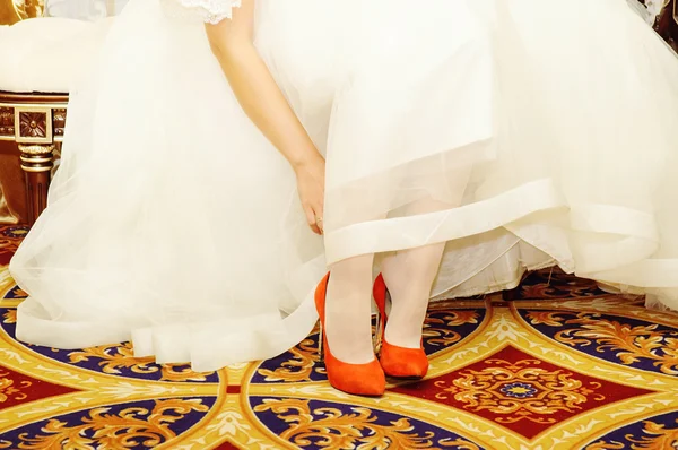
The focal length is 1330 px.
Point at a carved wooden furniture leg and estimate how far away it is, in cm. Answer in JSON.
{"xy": [36, 176], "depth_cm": 320.1}
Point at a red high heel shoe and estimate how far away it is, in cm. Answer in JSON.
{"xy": [342, 370], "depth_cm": 227.3}
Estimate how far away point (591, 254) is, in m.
2.459
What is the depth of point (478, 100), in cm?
217.0
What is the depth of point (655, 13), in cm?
321.8
